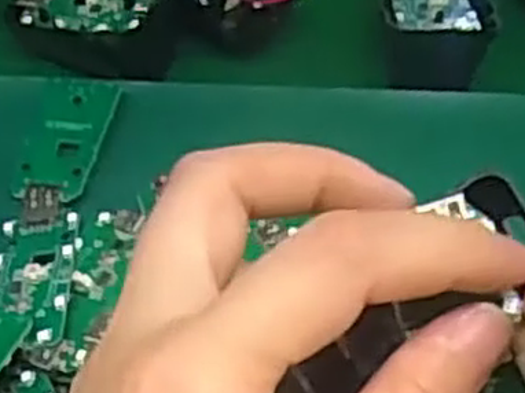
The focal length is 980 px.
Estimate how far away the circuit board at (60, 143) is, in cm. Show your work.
Edge pixels: (87, 80), (30, 224)
Physical size ≈ 5.9 cm
Size in pixels = √((87 − 30)² + (224 − 80)²) = 155 px
Depth = focal length × physical size / size in pixels = 980 × 5.9 / 155 = 37.3 cm
